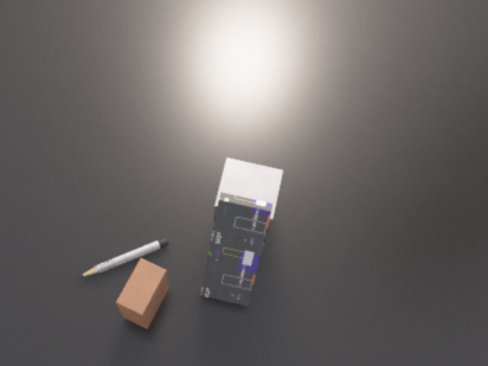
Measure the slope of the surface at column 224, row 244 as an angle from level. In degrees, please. 53
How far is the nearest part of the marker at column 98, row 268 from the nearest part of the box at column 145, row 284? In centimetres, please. 3
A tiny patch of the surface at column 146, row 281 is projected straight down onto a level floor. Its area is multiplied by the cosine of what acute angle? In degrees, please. 0
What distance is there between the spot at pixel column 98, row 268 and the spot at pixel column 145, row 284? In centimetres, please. 11
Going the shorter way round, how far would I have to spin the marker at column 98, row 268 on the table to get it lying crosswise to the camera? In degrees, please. 25
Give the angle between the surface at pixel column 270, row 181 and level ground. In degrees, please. 0
